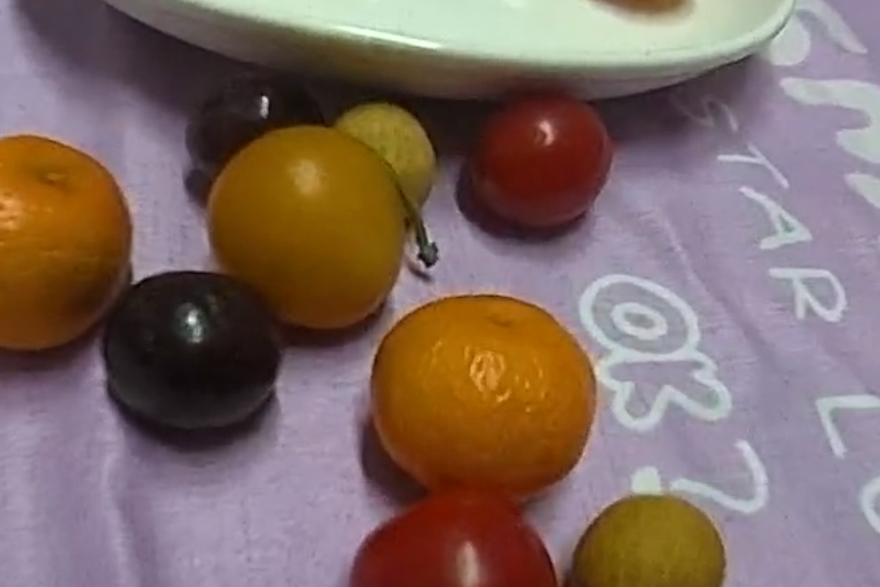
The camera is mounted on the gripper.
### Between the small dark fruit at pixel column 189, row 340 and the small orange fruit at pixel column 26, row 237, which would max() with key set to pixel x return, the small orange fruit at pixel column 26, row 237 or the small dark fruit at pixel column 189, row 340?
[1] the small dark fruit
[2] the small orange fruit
[1] the small dark fruit

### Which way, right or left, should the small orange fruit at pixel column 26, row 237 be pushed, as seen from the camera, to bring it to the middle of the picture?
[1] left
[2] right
[2] right

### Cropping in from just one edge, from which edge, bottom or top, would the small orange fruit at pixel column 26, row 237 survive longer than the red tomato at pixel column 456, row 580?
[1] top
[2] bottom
[2] bottom

